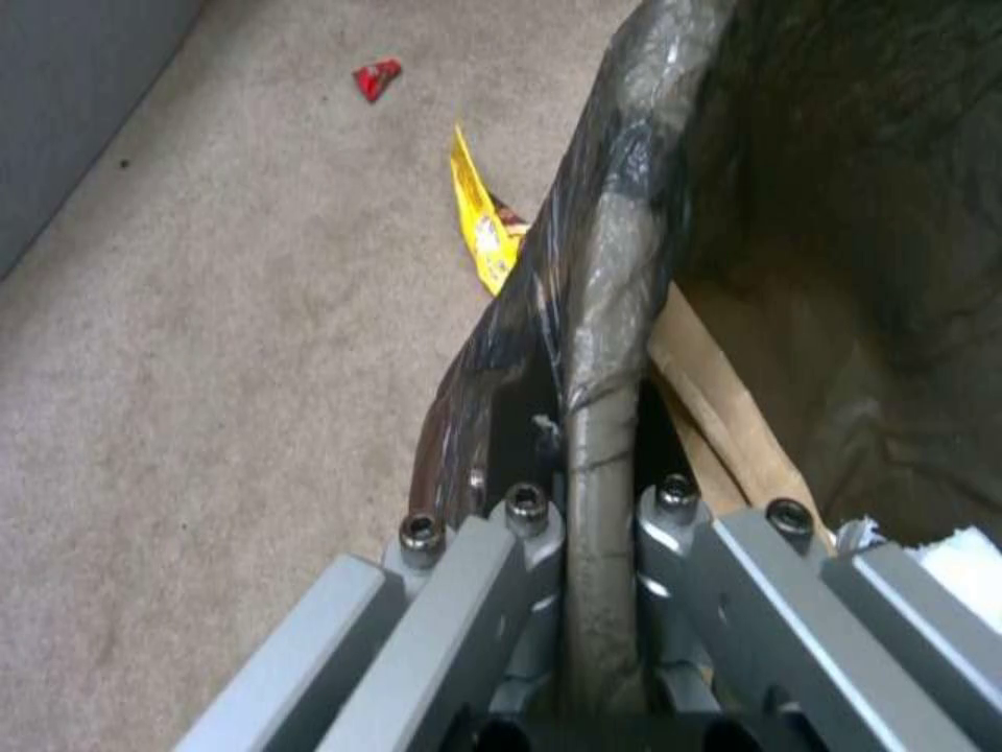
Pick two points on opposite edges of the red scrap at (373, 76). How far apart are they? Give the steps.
True size ≈ 6.2 cm
Opposite edges: (360, 90), (392, 58)
Size in pixels = sqrt((392 - 360)^2 + (90 - 58)^2) = 45 px
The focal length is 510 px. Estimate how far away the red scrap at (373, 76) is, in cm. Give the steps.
Depth = focal length * true size / size in pixels = 510 * 6.2 / 45 = 70.3 cm
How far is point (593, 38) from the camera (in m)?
0.747
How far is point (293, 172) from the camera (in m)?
0.597
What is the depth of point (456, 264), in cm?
53.1
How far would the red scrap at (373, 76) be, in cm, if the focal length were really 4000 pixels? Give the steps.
Depth = focal length * true size / size in pixels = 4000 * 6.2 / 45 = 551.1 cm
